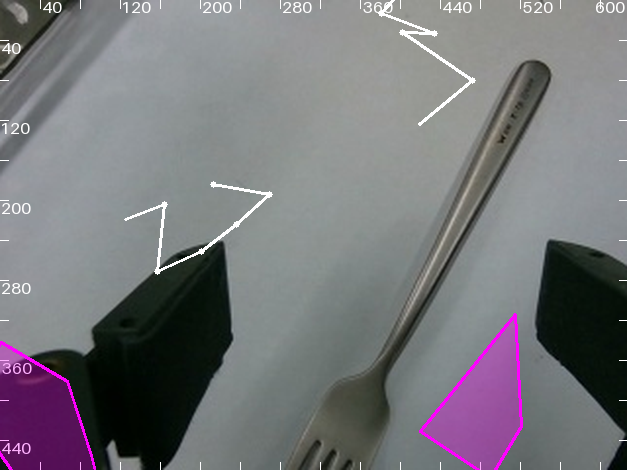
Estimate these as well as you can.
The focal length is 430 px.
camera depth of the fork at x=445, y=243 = 14.6 cm
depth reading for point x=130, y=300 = 7.6 cm
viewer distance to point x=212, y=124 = 16.6 cm
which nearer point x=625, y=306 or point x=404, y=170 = Point x=625, y=306
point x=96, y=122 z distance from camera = 17.2 cm
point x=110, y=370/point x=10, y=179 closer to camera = Point x=110, y=370
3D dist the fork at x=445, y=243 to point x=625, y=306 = 7.8 cm
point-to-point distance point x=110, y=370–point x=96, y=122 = 13.5 cm
